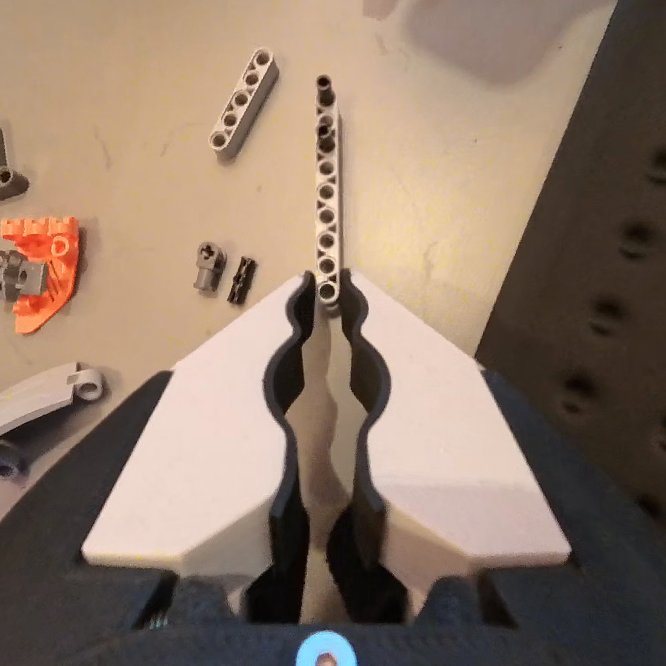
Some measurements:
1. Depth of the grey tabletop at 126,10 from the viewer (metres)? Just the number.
0.187
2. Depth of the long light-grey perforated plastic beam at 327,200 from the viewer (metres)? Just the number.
0.162
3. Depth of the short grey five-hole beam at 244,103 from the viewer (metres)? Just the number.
0.172
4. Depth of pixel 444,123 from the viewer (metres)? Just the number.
0.161
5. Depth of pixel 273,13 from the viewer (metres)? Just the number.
0.177
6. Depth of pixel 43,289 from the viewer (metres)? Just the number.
0.162
